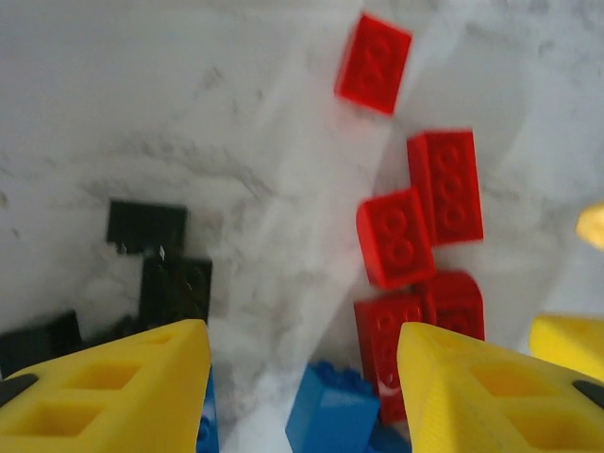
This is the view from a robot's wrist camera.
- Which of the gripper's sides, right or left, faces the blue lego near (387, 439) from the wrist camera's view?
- right
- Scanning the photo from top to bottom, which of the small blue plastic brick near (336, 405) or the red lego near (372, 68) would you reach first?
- the red lego
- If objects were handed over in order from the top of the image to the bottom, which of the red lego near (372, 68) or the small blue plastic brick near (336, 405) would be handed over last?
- the small blue plastic brick
